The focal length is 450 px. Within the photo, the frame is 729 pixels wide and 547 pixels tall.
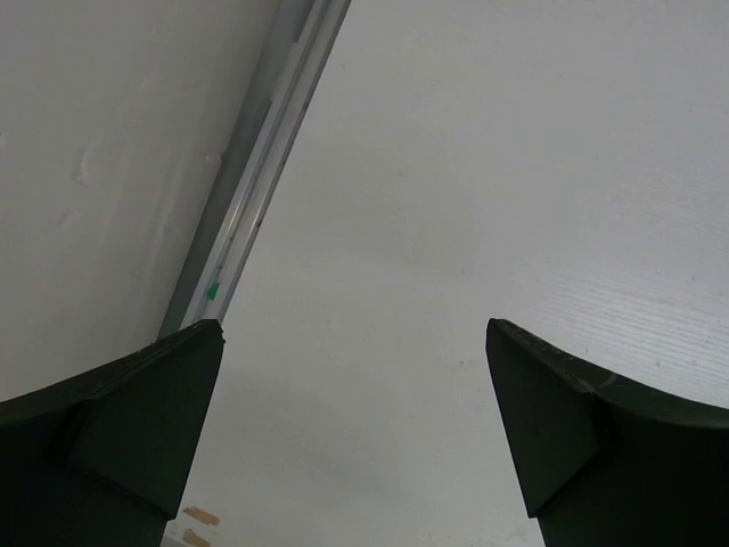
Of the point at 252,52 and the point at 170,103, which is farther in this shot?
the point at 252,52

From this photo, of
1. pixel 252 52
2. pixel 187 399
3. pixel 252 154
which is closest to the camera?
pixel 187 399

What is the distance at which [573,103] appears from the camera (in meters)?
0.362

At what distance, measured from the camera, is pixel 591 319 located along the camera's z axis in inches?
12.97

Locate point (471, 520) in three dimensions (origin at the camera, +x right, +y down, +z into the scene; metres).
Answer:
(0.074, 0.172, 0.318)

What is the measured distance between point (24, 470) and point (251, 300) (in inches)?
12.37

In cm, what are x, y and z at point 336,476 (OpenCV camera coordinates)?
(-2.4, 15.0, 33.9)

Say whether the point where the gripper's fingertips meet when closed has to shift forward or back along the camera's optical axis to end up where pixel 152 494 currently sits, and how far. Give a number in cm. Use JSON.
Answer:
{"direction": "back", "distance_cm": 4.5}

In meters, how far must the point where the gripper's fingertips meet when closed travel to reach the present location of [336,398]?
0.216

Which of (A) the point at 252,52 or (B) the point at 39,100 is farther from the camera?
(A) the point at 252,52

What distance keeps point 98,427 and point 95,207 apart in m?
0.291

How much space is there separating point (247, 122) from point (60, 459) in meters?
0.449

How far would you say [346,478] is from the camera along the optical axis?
33.7cm

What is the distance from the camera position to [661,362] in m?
0.316

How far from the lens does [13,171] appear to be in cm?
25.7

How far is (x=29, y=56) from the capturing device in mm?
248

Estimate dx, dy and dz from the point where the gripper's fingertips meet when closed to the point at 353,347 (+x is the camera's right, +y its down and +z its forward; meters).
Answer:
(-0.005, 0.037, 0.206)

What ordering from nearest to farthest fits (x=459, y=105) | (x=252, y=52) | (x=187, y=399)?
(x=187, y=399), (x=459, y=105), (x=252, y=52)

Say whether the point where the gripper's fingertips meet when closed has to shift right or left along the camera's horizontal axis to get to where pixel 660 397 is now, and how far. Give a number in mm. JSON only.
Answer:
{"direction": "right", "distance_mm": 59}

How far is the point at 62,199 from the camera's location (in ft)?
0.960

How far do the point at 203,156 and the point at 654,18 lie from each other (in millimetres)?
414

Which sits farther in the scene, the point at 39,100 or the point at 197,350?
the point at 39,100

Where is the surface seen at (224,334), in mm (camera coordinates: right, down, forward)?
(-121, 46, 376)

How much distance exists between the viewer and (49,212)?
0.287m

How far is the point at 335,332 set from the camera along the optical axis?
0.360 m

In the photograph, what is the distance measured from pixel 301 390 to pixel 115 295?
0.571 feet

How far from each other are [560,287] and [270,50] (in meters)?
0.387
